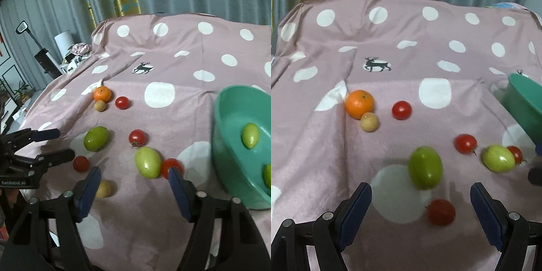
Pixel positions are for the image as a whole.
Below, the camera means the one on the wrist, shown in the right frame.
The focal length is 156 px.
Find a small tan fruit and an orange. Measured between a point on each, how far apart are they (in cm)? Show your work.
Small tan fruit: pixel (370, 121), depth: about 19.7 cm
Orange: pixel (359, 103), depth: about 20.1 cm
Difference in the image plane: about 3.1 cm
Depth difference = 20.1 - 19.7 = 0.4 cm
Straight-line distance = sqrt(difference in the image plane^2 + depth difference^2) = sqrt(3.1^2 + 0.4^2) = 3.1 cm
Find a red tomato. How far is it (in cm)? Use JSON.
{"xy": [441, 212], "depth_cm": 13.4}
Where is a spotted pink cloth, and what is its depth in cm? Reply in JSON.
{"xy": [296, 147], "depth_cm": 15.7}
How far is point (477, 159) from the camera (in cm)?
21.2
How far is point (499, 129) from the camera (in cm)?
24.3
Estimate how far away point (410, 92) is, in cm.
26.4
